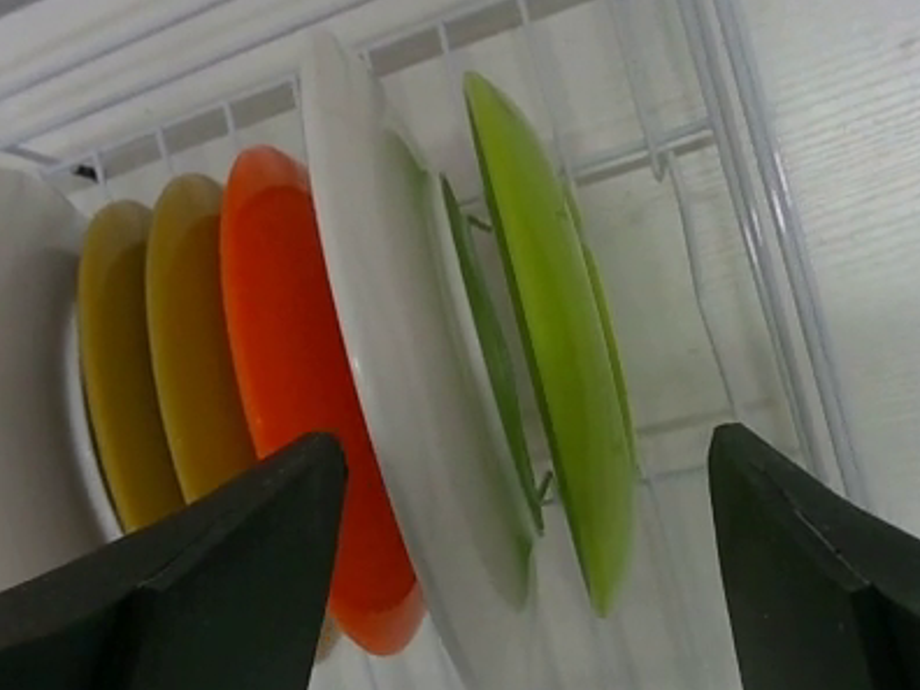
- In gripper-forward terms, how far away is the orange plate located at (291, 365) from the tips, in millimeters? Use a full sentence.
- For the fingertips to be even with the orange plate located at (291, 365), the arm must advance 41 mm.
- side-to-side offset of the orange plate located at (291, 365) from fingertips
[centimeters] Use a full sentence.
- The left/right gap between the gripper fingers and the orange plate located at (291, 365) measures 5.2 cm left.
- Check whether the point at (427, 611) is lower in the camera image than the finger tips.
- Yes.
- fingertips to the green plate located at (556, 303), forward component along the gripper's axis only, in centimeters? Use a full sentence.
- Projected onto the approach axis, the distance from the fingertips to the green plate located at (556, 303) comes to 4.4 cm.
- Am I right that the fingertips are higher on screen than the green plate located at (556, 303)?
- No.
